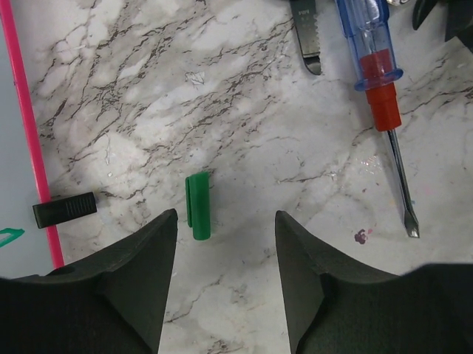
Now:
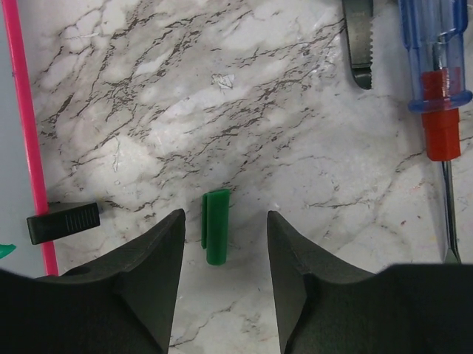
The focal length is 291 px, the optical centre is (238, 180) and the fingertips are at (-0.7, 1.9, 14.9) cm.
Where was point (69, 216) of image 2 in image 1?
[69, 203]
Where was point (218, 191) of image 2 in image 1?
[199, 175]
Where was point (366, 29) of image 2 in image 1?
[312, 24]
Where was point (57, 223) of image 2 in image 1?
[59, 209]
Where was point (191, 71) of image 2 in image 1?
[167, 71]
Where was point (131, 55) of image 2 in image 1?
[114, 62]
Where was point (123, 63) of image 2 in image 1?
[108, 69]
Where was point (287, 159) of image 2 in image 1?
[257, 141]
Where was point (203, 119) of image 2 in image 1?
[181, 112]
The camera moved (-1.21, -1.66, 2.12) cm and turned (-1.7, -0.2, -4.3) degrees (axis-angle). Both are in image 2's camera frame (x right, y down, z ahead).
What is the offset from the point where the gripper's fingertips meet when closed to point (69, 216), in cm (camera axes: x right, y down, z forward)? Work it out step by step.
Same point in image 1: (69, 203)
Lens distortion: small
Without the rotation = (69, 203) rotated by (1.7, 0.2, 4.3) degrees = (70, 182)
Parallax in y = 182 - 216 = -34 px
Pixels from centre = 182 - 180 = 2 px
Depth = (focal length · move down - pixels from centre · move ahead) / parallax = (291 · (-1.66) - 2 · 2.12) / (-34) = (-483.06 - 4.24) / (-34) = -487.3 / (-34) = 14.3 cm
Right of the camera ≈ -8.5 cm
Down from the camera ≈ 1.8 cm
From the fingertips = (right, down, depth) - fingertips = (-8.5, 1.8, 14.3) - (-0.7, 1.9, 14.9) = (-7.8, -0.1, -0.6) cm
Is that point where the fingertips would close? no
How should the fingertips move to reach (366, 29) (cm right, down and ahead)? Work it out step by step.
Same point in image 1: (312, 24)
Lens distortion: small
Without the rotation = (312, 24) rotated by (1.7, 0.2, 4.3) degrees = (326, 19)
Parallax in x = 326 - 366 = -40 px
Pixels from centre = 326 - 238 = 88 px
Depth = (focal length · move right - pixels from centre · move ahead) / parallax = (291 · (-1.21) - 88 · 2.12) / (-40) = (-352.11 - 186.56) / (-40) = -538.67 / (-40) = 13.5 cm
Right of the camera = (x - centre x) · depth / focal length = (366 - 238) · 13.5 / 291 = 5.9 cm
Down from the camera = (y - centre y) · depth / focal length = (29 - 180) · 13.5 / 291 = -7.0 cm
From the fingertips = (right, down, depth) - fingertips = (5.9, -7.0, 13.5) - (-0.7, 1.9, 14.9) = (6.6, -8.9, -1.4) cm
Is that point where the fingertips would close? no
